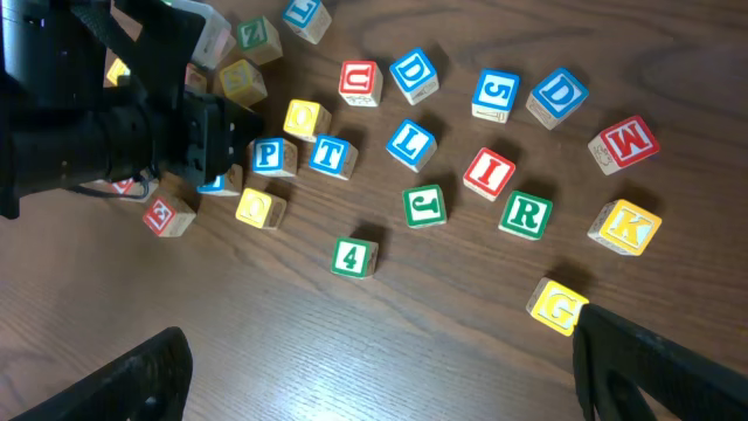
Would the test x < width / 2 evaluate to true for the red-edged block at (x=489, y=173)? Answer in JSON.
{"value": "no"}
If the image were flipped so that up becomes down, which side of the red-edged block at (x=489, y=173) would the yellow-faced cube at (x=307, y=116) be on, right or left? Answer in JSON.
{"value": "left"}
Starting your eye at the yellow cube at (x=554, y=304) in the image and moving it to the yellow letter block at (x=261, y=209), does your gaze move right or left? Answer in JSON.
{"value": "left"}
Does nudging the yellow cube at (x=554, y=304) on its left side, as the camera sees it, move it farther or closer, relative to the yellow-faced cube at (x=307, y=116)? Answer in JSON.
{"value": "farther"}
